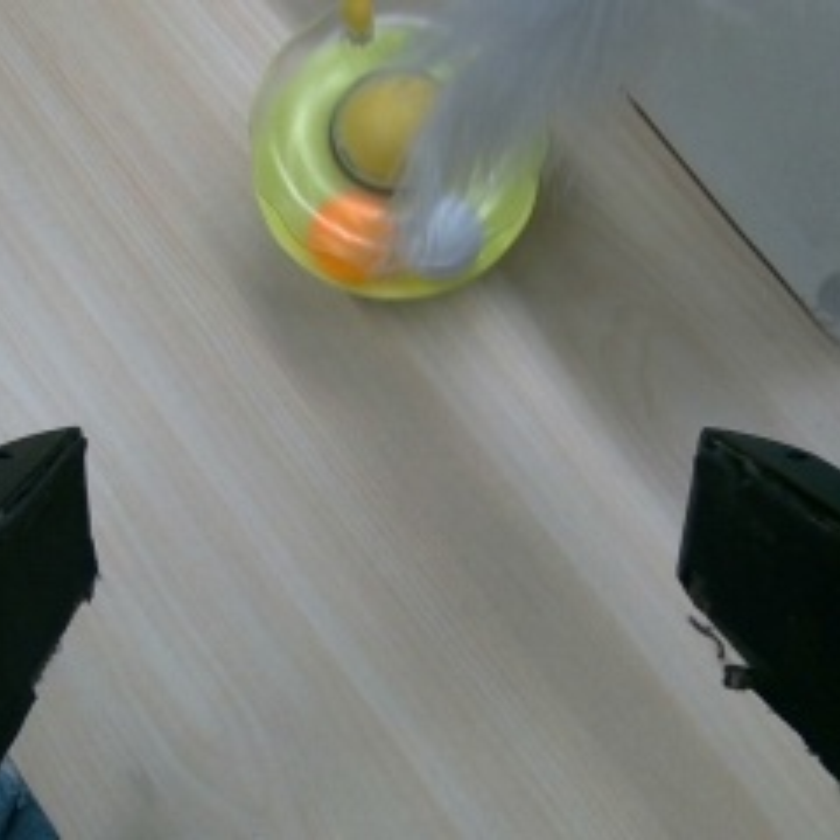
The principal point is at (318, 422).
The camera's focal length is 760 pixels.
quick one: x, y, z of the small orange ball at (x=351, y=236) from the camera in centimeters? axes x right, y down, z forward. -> (0.9, -5.2, 21.2)
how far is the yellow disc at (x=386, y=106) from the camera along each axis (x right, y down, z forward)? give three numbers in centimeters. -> (1.9, -8.7, 21.0)
